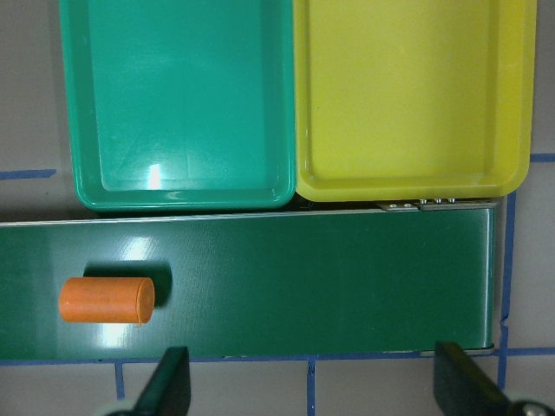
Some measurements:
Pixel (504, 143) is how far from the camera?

roughly 0.451 m

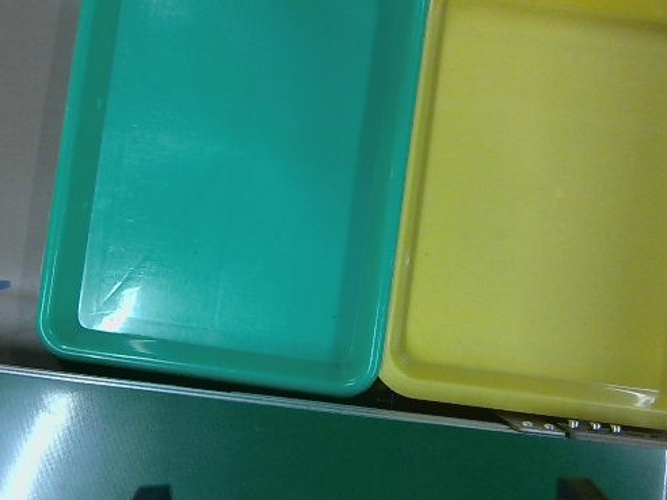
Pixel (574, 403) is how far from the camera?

roughly 0.458 m

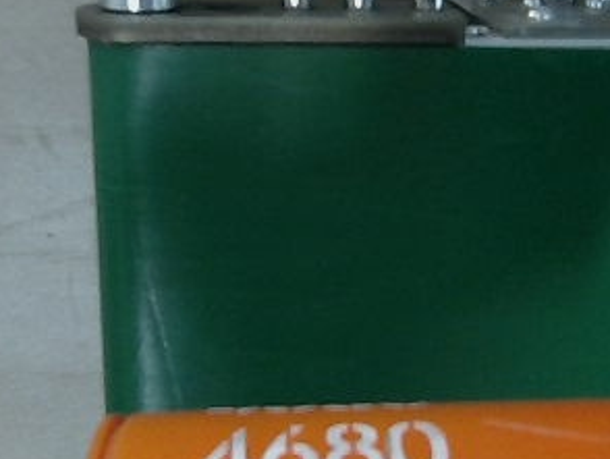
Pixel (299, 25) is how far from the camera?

roughly 0.199 m

